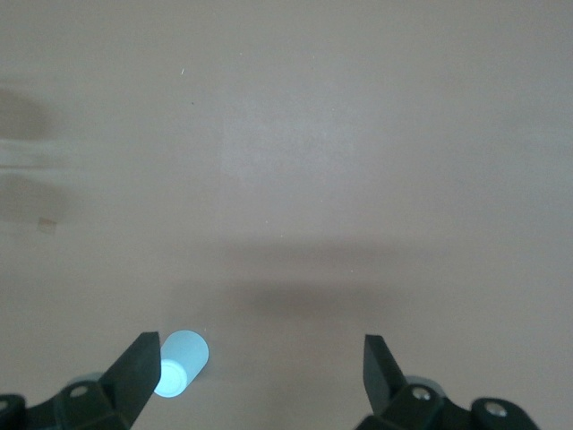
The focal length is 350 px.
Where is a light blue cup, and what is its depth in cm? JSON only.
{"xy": [183, 349], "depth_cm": 52.0}
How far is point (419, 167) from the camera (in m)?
0.529
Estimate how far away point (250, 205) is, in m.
0.542
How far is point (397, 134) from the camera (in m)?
0.525
